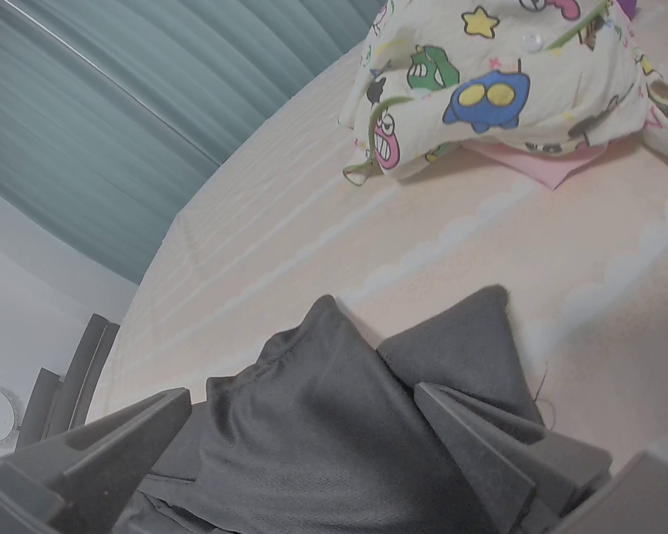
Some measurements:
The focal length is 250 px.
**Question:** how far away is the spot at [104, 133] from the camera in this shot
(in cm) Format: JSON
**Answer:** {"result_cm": 101.4}

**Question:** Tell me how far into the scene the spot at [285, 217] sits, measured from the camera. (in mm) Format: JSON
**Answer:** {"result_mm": 299}

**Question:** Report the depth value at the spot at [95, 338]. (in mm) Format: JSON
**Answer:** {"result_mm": 1424}

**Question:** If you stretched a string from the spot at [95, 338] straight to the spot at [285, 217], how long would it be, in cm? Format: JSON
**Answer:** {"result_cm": 230.8}

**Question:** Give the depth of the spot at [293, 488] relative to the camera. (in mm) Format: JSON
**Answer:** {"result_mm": 96}

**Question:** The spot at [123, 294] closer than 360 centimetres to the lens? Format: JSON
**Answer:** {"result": true}

